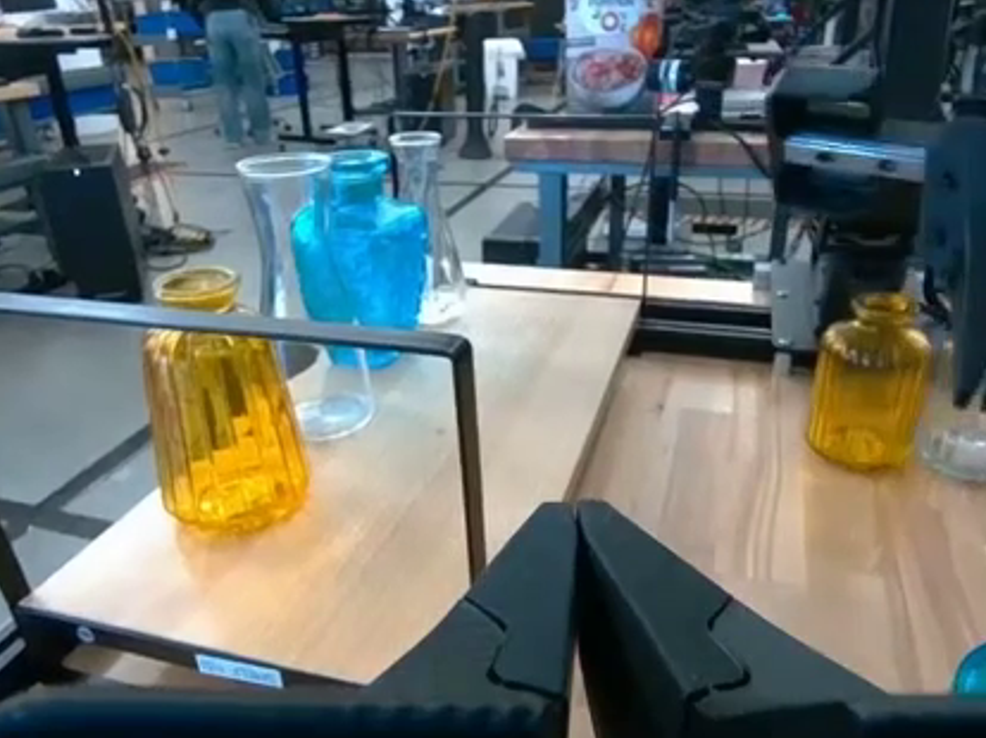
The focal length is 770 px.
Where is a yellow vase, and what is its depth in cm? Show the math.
Pixel: (877, 353)
Edges: (853, 468), (888, 293)
Apparent span = √((888 − 853)² + (468 − 293)²) = 178 px
Actual span ≈ 10.4 cm
Distance = focal length × actual span ÷ apparent span = 770 × 10.4 ÷ 178 = 45.0 cm
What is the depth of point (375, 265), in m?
0.467
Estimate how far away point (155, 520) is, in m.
0.363
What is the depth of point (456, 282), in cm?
58.1
